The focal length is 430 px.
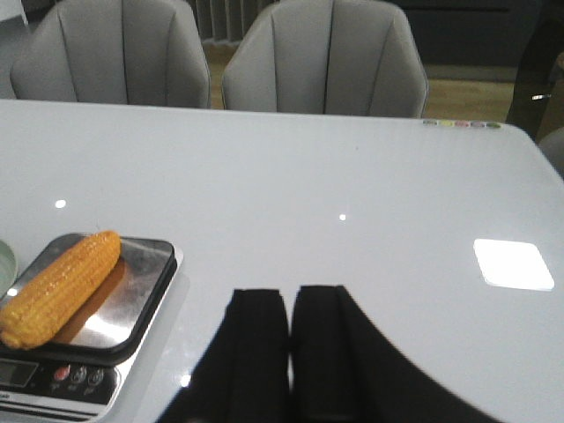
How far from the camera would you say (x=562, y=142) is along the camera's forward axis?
0.696 meters

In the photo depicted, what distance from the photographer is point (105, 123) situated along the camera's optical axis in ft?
2.649

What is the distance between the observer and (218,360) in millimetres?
85

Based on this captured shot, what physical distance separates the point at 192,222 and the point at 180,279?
101 millimetres

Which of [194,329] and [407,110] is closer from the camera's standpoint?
[194,329]

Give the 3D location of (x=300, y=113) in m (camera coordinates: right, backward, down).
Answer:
(0.056, -1.127, -0.229)

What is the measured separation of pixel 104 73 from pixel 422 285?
3.309 feet

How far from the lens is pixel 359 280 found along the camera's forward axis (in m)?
0.471

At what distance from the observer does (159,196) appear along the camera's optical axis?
60.8cm

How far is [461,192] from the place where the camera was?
0.611 m

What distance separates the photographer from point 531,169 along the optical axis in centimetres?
66.1

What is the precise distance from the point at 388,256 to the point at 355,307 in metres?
0.410

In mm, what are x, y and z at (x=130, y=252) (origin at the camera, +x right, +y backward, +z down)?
(-155, -455, 54)

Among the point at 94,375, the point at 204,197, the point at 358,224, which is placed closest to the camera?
the point at 94,375

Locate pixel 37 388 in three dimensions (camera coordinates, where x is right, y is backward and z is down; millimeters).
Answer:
(-190, -344, 147)

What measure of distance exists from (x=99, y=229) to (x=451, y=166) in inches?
20.13

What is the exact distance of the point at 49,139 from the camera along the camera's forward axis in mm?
753

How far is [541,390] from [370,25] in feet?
2.863

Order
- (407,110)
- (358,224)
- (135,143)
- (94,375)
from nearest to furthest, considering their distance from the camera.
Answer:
(94,375) < (358,224) < (135,143) < (407,110)

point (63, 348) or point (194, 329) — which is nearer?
point (63, 348)

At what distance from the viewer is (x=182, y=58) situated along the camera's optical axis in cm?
105.2

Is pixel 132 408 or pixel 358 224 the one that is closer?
pixel 132 408

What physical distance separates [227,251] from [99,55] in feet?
2.818
